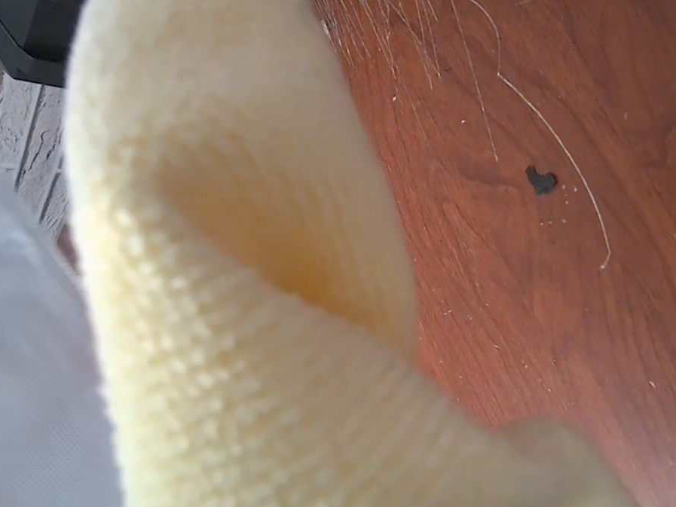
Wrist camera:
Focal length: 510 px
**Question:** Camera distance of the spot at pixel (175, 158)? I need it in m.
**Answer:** 0.057

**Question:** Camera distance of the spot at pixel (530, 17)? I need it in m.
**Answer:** 0.264

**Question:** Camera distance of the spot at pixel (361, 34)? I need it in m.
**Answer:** 0.351

